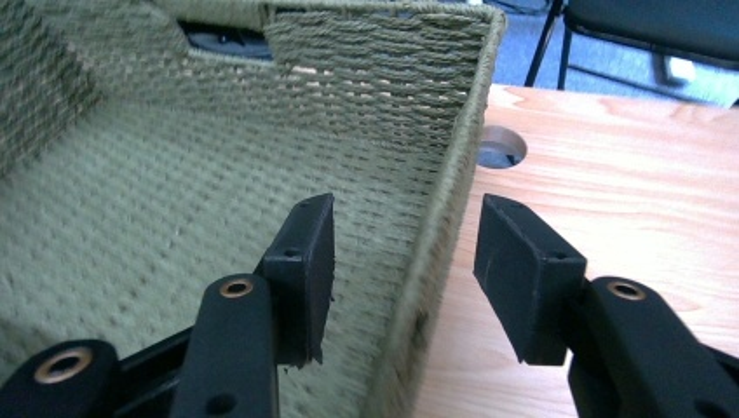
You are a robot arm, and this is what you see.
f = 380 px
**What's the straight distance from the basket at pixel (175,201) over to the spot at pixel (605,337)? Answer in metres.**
Just about 0.287m.

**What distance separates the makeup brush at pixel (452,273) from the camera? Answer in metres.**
I can't tell, because I don't see any makeup brush.

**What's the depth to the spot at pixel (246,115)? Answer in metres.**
Roughly 0.327m.

